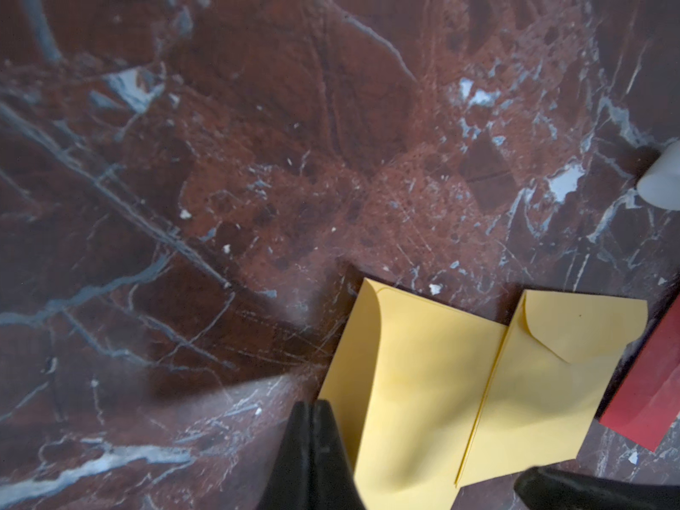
Say the depth of pixel (x=123, y=213).
[A] 3 inches
[B] 12 inches
[C] 8 inches
[D] 5 inches
A
Pixel (x=313, y=290) vs pixel (x=179, y=171): how much deeper into the scene is the first?
[A] 1 inch
[B] 2 inches
A
What's the range from the camera to pixel (x=202, y=17)?
[A] 3 inches
[B] 6 inches
[C] 28 inches
[D] 13 inches
A
I'd like to know which is nearer the camera: pixel (x=5, y=295) or pixel (x=383, y=488).
[A] pixel (x=5, y=295)
[B] pixel (x=383, y=488)
A
Depth to pixel (x=393, y=474), please.
[A] 2 inches
[B] 5 inches
[C] 3 inches
B
Can you measure pixel (x=383, y=488) to pixel (x=5, y=295)?
[A] 13 inches
[B] 6 inches
B
